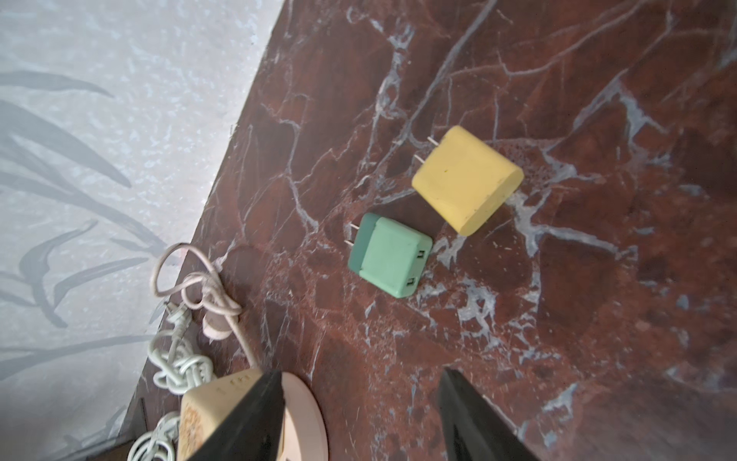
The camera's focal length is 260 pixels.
The gap between the jaw tips and the yellow plug @ x=466, y=178 is about 10 cm.
Before approaching the teal plug @ x=390, y=252, the arm must first move 2 cm to the right and 0 cm up.
